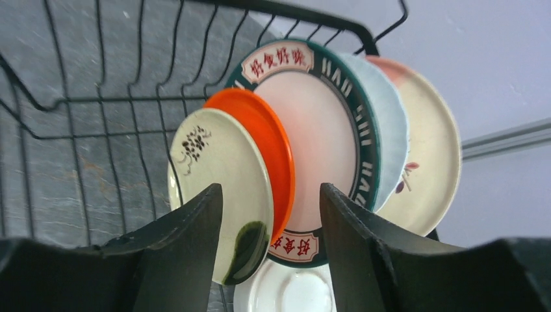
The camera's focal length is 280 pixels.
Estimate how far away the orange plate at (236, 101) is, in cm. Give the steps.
Real span ≈ 12.0 cm
Opposite edges: (229, 88), (290, 213)
Span in the image = sqrt((290 - 229)^2 + (213 - 88)^2) = 139 px
Distance from the camera = focal length * real span / span in the image = 280 * 12.0 / 139 = 24.2 cm
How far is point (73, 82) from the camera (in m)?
0.279
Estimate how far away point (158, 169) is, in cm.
30.0
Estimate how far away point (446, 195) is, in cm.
24.6
